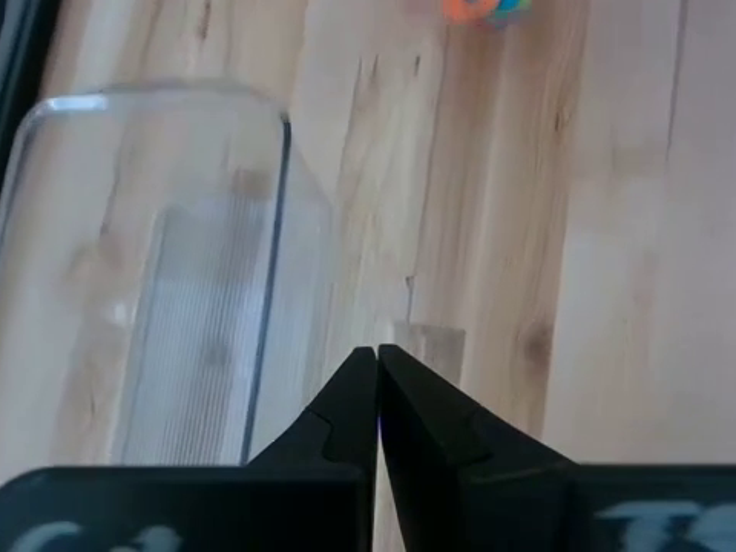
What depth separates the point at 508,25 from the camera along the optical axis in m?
0.299

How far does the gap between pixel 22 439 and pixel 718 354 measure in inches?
16.66

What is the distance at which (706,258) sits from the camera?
253 millimetres

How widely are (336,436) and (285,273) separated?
243 mm

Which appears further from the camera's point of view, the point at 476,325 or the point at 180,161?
the point at 180,161

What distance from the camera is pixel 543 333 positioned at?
0.264 meters

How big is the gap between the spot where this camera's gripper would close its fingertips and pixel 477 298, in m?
0.175

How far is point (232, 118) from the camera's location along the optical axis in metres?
0.334

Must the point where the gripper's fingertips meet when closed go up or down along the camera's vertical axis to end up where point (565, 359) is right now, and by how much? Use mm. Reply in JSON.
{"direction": "down", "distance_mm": 22}

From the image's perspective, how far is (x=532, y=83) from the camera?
0.949 feet

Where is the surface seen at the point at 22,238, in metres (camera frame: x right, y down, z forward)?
(-0.266, -0.029, 0.360)

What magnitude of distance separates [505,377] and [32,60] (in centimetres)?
42.7

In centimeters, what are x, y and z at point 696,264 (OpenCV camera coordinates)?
(15.9, -0.6, 25.3)

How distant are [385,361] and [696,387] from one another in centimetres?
21.4

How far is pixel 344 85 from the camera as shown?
12.51 inches

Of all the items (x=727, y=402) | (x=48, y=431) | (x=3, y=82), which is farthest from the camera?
(x=3, y=82)

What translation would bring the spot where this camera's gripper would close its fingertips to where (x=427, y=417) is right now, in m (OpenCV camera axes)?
(0.007, 0.000, -0.038)

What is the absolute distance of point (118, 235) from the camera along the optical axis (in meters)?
0.338

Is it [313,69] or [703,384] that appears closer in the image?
[703,384]

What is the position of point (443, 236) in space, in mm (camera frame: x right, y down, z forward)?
(42, -22, 285)

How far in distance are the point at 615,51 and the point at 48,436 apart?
0.427 meters

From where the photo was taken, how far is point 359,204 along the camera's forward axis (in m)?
0.300

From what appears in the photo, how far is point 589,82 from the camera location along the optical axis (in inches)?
11.11

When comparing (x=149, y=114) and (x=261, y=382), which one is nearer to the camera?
(x=261, y=382)

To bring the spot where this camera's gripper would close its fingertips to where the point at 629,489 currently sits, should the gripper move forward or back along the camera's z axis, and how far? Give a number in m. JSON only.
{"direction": "back", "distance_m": 0.073}

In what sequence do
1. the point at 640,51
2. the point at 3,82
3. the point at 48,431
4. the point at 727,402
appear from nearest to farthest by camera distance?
1. the point at 727,402
2. the point at 640,51
3. the point at 48,431
4. the point at 3,82

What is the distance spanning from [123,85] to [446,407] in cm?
38.6
